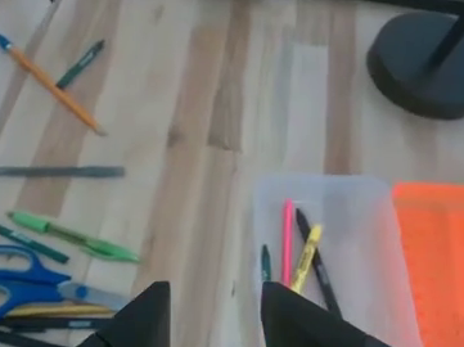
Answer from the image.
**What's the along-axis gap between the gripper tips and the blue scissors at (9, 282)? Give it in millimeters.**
roughly 237 mm

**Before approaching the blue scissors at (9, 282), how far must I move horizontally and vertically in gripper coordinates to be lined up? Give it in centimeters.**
left: 16.1 cm and down: 12.2 cm

